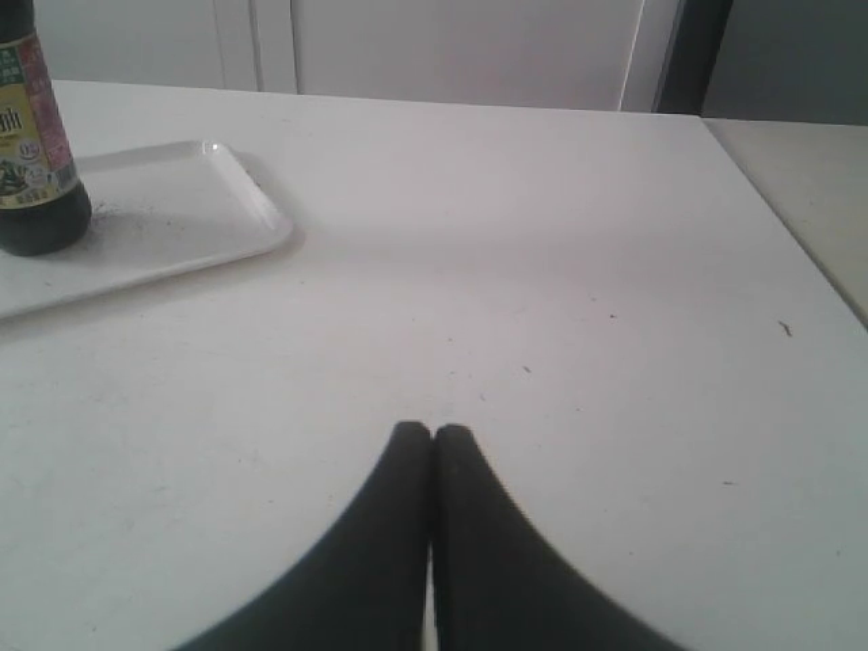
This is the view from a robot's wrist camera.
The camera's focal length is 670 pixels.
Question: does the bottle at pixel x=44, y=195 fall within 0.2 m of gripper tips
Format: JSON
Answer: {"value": false}

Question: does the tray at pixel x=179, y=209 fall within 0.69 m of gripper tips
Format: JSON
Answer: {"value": true}

